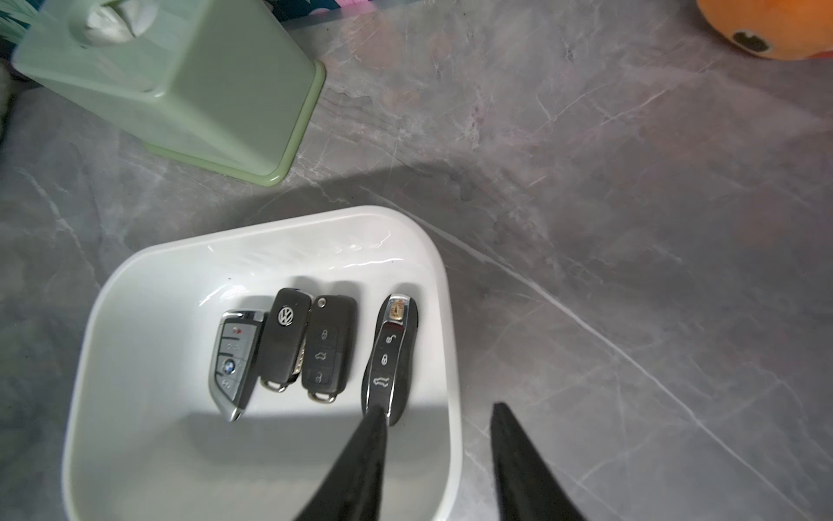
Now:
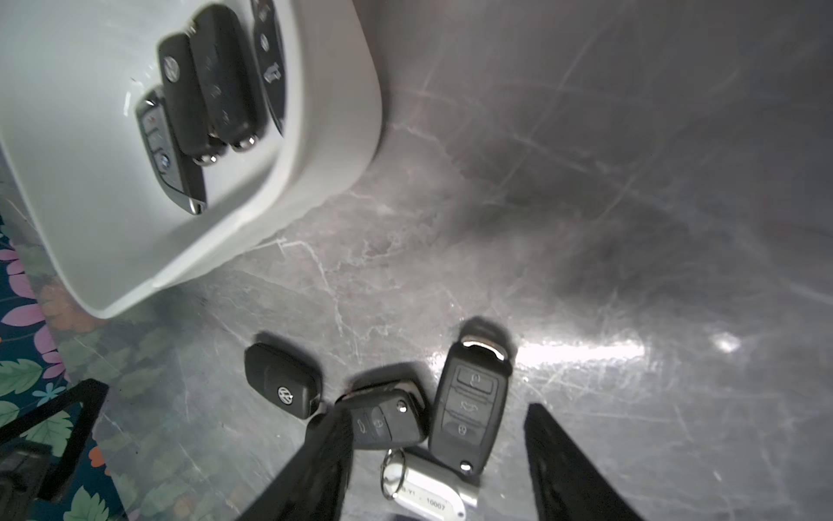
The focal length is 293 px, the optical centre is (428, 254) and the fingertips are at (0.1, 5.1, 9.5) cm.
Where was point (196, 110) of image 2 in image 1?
[291, 354]
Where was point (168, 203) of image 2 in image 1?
[203, 394]
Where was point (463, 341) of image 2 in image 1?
out of view
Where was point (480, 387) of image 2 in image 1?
out of view
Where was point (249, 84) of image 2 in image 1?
[348, 358]
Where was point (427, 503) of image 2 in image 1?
out of view
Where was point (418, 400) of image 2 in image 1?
out of view
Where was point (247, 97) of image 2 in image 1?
[344, 368]
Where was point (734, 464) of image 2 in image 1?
out of view
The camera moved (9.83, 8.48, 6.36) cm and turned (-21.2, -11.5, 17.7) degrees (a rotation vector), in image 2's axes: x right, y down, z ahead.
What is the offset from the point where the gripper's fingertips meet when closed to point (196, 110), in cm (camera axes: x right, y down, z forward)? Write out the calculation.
Same point in image 1: (291, 354)
Lens distortion: small
Without the rotation = (291, 354) rotated by (21.2, 11.5, -17.7) degrees = (380, 264)
Parallax in x = 380 - 196 = 184 px
Pixels from centre = 380 - 428 = -48 px
Depth = (focal length × move right - pixels from centre × move ahead) / parallax = (293 × 9.83 - (-48) × 6.36) / 184 = (2880.19 - (-305.28)) / 184 = 3185.47 / 184 = 17.3 cm
Right of the camera ≈ -13.8 cm
Down from the camera ≈ -8.0 cm
Offset = (right, down, depth) - fingertips = (-13.8, -8.0, 17.3) - (0.1, 5.1, 9.5) = (-13.9, -13.1, 7.8) cm
Between the fingers? no
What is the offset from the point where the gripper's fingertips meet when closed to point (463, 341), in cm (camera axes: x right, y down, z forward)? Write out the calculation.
Same point in image 1: out of view, so can't triangulate
Depth ≈ 14.4 cm
Right of the camera ≈ 1.7 cm
Down from the camera ≈ 4.0 cm
Offset = (right, down, depth) - fingertips = (1.7, 4.0, 14.4) - (0.1, 5.1, 9.5) = (1.6, -1.1, 4.9) cm
Between the fingers? no
